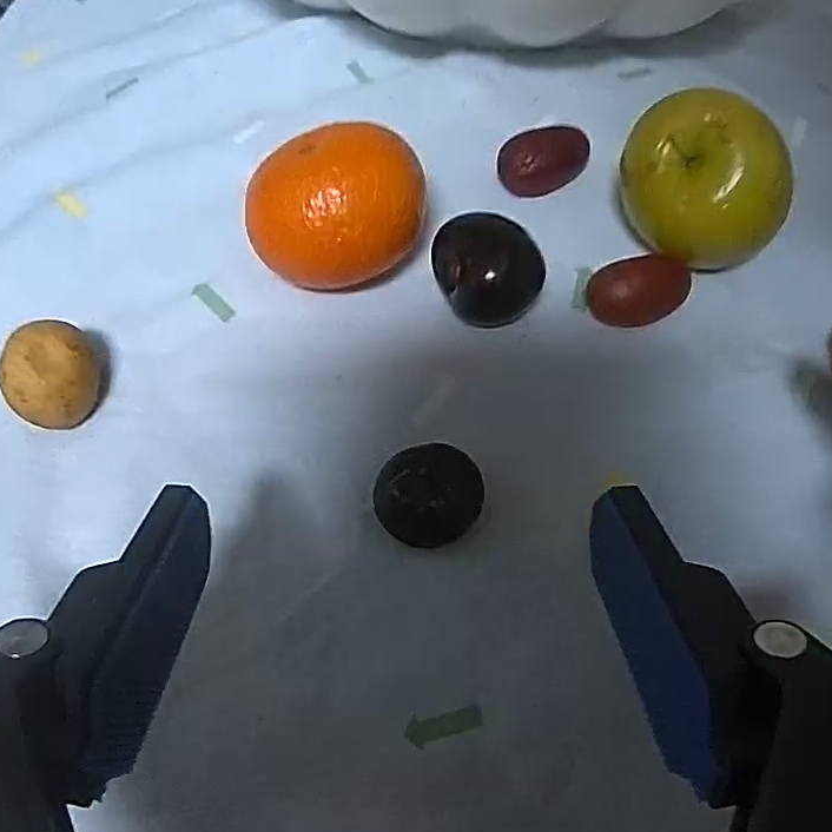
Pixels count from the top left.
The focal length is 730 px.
Question: Suppose a bug flipped the camera feed horizontally. Would the green apple then show up to the right or left of the dark plum?
Answer: left

Question: If a sorter got both items wrong, which would it have put in the 'small' bin: the green apple or the small black fruit at column 429, row 495?
Answer: the green apple

Question: If you trim the photo inward from its left edge, which gets cut off first, the green apple or the tan round fruit at column 52, row 374?
Answer: the tan round fruit

Question: Would pushing the tan round fruit at column 52, row 374 away from the dark plum send it rightward in this image?
Answer: no

Question: Suppose the image is mirrored across its horizontal midline. Is the pale blue cloth at column 197, row 77 then right or left of centre?
Answer: left

Question: Measuring sideways from the pale blue cloth at column 197, row 77, which edge of the frame, left or right, could a ruler reach in the shortest distance?
Answer: left

